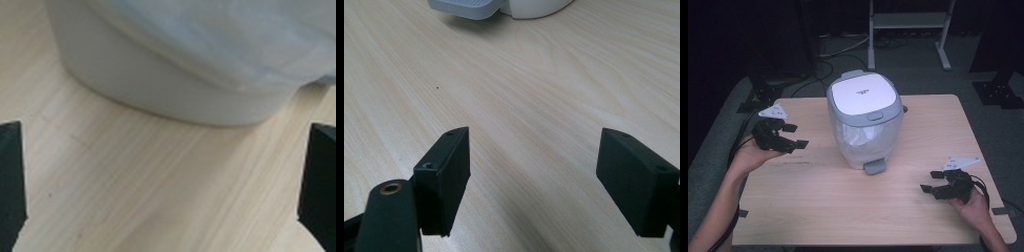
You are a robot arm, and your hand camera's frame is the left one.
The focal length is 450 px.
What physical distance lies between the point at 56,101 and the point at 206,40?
149mm

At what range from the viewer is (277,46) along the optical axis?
0.204 meters

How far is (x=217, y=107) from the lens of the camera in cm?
28.7

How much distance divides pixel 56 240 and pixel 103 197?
1.56 inches

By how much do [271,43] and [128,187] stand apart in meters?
0.136

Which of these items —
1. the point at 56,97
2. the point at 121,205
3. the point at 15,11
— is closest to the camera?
the point at 121,205

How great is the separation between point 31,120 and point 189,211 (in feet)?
0.414

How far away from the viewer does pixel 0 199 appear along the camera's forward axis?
8.6cm

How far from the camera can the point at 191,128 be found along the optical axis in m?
0.314

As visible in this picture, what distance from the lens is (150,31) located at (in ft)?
0.682

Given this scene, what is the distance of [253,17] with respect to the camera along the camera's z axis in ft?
0.618

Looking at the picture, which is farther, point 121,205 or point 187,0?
point 121,205

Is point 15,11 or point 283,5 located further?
point 15,11

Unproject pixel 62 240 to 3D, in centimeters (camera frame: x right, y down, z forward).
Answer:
(-6.5, 7.1, 26.9)

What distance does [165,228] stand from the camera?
0.913 ft

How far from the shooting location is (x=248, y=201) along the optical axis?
0.291 m

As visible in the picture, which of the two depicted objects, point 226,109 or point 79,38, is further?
point 226,109

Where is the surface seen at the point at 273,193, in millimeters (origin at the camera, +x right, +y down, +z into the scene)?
(67, 44, 295)

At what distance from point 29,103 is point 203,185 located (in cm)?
13.6

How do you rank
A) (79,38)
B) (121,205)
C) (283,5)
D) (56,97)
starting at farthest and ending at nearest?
(56,97)
(121,205)
(79,38)
(283,5)

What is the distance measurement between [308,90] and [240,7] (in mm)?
170

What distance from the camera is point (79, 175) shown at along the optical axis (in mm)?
290

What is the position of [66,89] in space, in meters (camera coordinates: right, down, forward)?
(-0.075, -0.027, 0.321)
